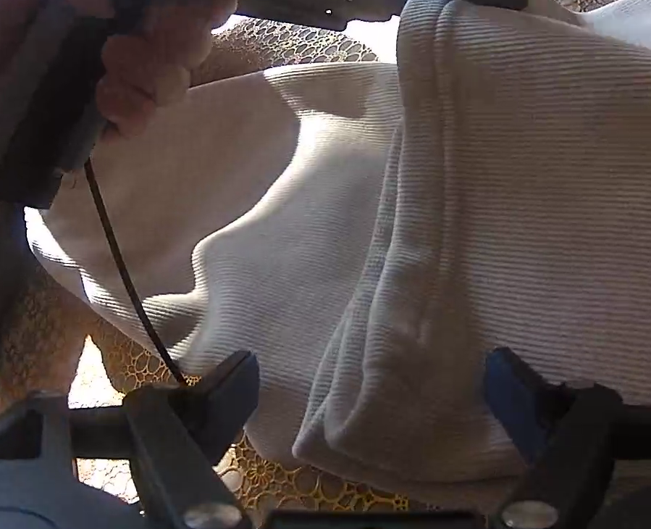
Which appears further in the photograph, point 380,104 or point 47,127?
point 380,104

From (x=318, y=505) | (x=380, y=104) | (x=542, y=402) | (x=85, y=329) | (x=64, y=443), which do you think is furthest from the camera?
(x=85, y=329)

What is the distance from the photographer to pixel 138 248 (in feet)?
1.058

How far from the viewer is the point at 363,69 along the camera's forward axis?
0.275 meters

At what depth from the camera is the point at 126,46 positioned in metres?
0.162

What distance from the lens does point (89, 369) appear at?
13.30 inches

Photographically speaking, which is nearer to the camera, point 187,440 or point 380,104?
point 187,440

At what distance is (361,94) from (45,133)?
16.4cm

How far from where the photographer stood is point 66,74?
15.9 centimetres

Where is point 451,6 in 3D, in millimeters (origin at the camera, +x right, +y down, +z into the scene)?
(41, -86, 163)

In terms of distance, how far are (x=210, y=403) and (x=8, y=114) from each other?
0.407 feet

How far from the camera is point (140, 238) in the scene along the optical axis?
32.5 centimetres

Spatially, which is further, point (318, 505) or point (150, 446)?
point (318, 505)

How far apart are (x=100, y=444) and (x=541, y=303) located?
111 mm

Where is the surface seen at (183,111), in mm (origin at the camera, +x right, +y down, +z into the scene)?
(-97, -101, 344)

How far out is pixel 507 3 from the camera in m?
0.163

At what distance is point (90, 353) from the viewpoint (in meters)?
0.346

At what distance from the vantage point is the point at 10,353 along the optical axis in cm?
42.2

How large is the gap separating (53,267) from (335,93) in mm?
212

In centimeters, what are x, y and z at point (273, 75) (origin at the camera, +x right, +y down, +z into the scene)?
(-3.3, -11.3, 31.0)

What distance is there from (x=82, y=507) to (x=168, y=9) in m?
0.153

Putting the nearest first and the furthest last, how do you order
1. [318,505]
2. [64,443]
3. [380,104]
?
[64,443]
[318,505]
[380,104]

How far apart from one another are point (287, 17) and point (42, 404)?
200 millimetres
